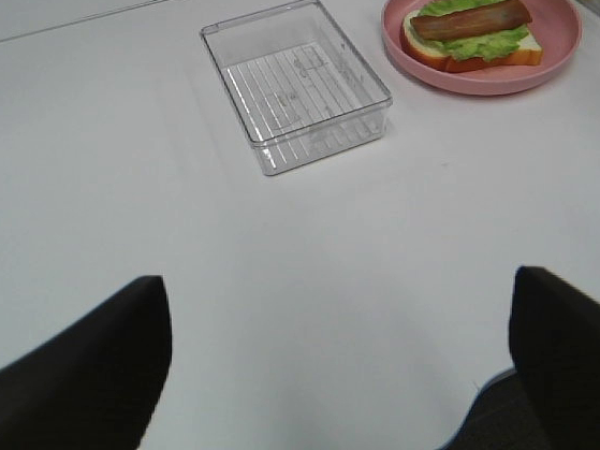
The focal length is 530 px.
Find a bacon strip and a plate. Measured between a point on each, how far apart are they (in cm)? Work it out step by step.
Bacon strip: at (508, 14), depth ≈ 56.4 cm
Plate: at (556, 26), depth ≈ 58.2 cm
Offset across the image ≈ 5.9 cm
Depth offset = 58.2 - 56.4 = 1.8 cm
Straight-line distance = sqrt(offset across the image^2 + depth offset^2) = sqrt(5.9^2 + 1.8^2) = 6.2 cm
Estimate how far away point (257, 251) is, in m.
0.423
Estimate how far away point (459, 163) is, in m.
0.477
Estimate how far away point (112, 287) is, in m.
0.408
